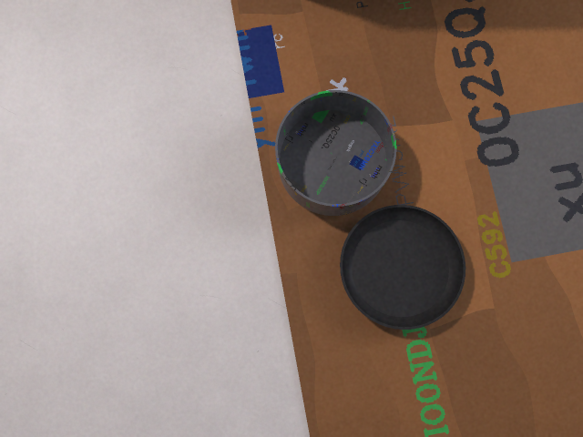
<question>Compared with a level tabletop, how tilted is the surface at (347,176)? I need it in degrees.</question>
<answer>About 0°.</answer>
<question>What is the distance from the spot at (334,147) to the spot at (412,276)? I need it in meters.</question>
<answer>About 0.094 metres.</answer>
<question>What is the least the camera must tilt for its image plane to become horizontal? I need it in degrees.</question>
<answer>About 12°.</answer>
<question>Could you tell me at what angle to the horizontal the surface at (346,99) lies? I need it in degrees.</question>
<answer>About 89°.</answer>
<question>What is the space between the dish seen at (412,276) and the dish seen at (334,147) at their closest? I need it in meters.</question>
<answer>About 0.006 metres.</answer>
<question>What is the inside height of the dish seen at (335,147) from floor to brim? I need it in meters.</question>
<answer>About 0.028 metres.</answer>
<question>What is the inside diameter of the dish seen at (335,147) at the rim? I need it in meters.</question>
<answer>About 0.069 metres.</answer>
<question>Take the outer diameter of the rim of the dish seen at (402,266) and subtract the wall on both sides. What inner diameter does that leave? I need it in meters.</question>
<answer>About 0.072 metres.</answer>
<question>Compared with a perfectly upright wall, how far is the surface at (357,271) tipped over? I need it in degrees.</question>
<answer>About 90°.</answer>
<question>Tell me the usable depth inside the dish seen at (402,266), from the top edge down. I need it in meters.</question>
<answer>About 0.009 metres.</answer>
